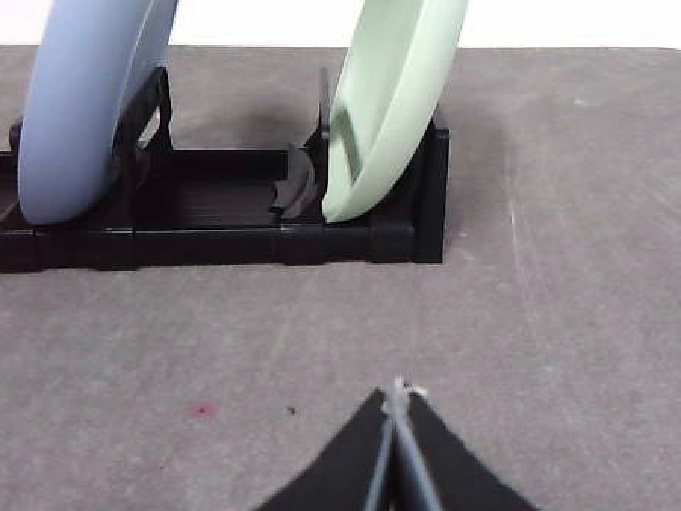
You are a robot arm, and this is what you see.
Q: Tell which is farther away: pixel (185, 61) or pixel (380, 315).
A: pixel (185, 61)
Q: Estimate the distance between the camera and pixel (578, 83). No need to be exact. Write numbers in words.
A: six hundred forty-one millimetres
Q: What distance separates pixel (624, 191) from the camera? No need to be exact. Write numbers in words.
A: four hundred fifty-four millimetres
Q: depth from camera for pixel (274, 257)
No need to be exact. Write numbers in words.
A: three hundred eighty-four millimetres
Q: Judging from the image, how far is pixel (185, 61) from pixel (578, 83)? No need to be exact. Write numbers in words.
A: three hundred eighty-one millimetres
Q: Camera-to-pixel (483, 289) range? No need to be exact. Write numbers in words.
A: three hundred sixty millimetres
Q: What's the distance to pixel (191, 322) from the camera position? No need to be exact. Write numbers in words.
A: three hundred forty-one millimetres
